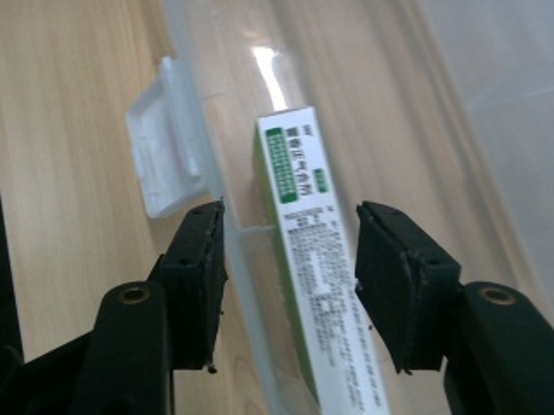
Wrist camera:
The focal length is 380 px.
How far away from the viewer does the surface at column 470, row 384 sit? I need it in centimetres. Reply in plain English. The z-distance from the camera to the surface at column 470, row 384 is 6.6 cm.
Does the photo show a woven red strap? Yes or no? No
Depth reading at the surface at column 246, row 249? I need it in centimetres. Reply in plain English. Relative to the camera, the surface at column 246, row 249 sits at a depth of 25.6 cm.
